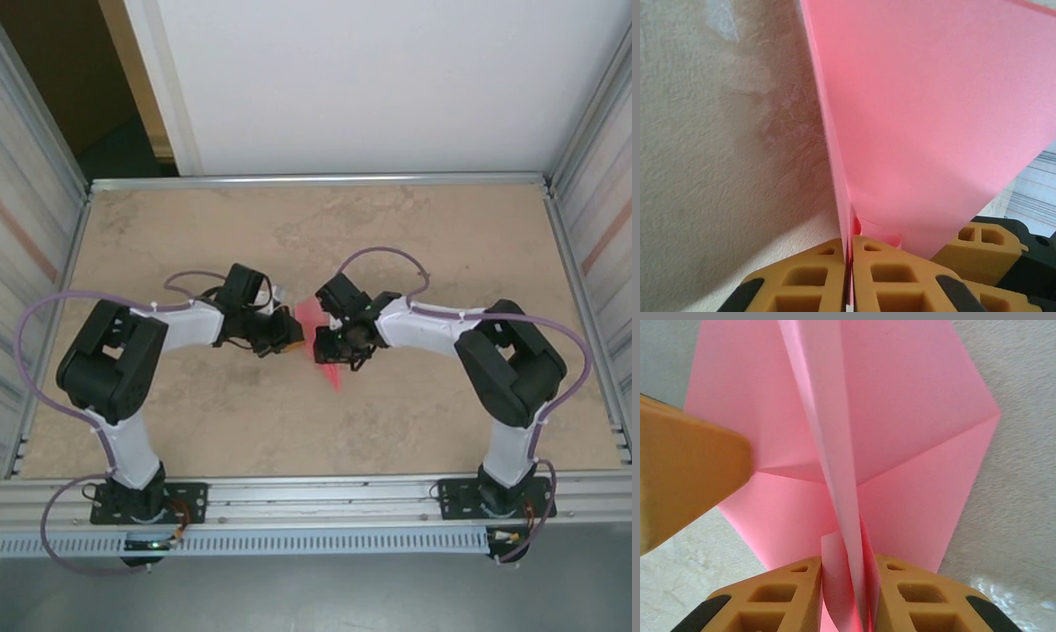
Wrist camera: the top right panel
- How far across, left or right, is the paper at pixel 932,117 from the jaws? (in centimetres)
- Right by 3.1 cm.
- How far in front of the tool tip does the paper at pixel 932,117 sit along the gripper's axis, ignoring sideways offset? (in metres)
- 0.021 m.
